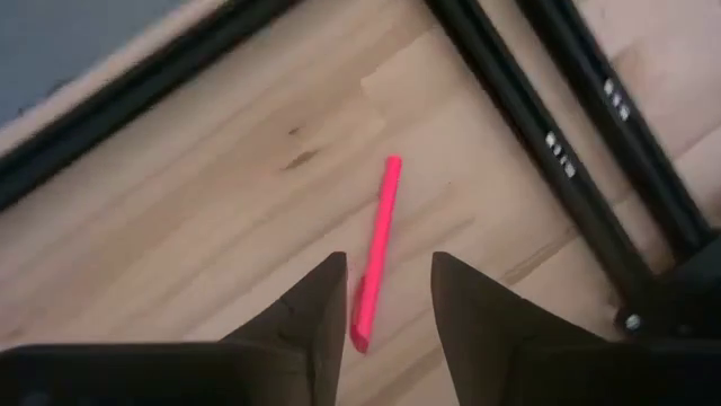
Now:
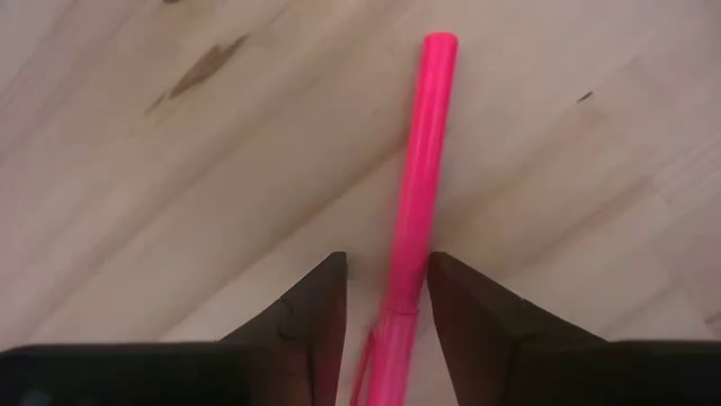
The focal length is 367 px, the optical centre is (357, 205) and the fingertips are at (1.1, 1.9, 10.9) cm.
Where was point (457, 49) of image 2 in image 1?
[401, 163]
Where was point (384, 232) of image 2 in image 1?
[366, 236]
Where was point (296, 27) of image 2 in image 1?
[340, 148]
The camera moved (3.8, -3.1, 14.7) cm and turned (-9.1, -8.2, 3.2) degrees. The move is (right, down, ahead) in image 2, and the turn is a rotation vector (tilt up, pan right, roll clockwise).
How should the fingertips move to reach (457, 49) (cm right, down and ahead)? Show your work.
Match in image 1: (401, 163)
Lens distortion: small
Corrected for the turn = (401, 163) rotated by (9.1, 8.2, -3.2) degrees = (454, 96)
Parallax in y = 96 - 49 = 47 px
Pixels from centre = 96 - 205 = -109 px
Depth = (focal length × move down - pixels from centre × move ahead) / parallax = (367 × (-3.1) - (-109) × 14.7) / 47 = (-1137.7 - (-1602.3)) / 47 = 464.6 / 47 = 9.9 cm
Right of the camera = (x - centre x) × depth / focal length = (457 - 357) × 9.9 / 367 = 2.7 cm
Down from the camera = (y - centre y) × depth / focal length = (49 - 205) × 9.9 / 367 = -4.2 cm
From the fingertips = (right, down, depth) - fingertips = (2.7, -4.2, 9.9) - (1.1, 1.9, 10.9) = (1.6, -6.1, -1.0) cm
Would the fingertips close on that exact spot? no
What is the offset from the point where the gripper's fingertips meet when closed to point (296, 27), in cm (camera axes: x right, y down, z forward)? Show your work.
Match in image 1: (340, 148)
Lens distortion: small
Corrected for the turn = (340, 148) rotated by (9.1, 8.2, -3.2) degrees = (388, 86)
Parallax in x = 388 - 296 = 92 px
Pixels from centre = 388 - 357 = 31 px
Depth = (focal length × move right - pixels from centre × move ahead) / parallax = (367 × 3.8 - 31 × 14.7) / 92 = (1394.6 - 455.7) / 92 = 938.9 / 92 = 10.2 cm
Right of the camera = (x - centre x) × depth / focal length = (296 - 357) × 10.2 / 367 = -1.7 cm
Down from the camera = (y - centre y) × depth / focal length = (27 - 205) × 10.2 / 367 = -4.9 cm
From the fingertips = (right, down, depth) - fingertips = (-1.7, -4.9, 10.2) - (1.1, 1.9, 10.9) = (-2.8, -6.8, -0.7) cm
Would the fingertips close on that exact spot? no
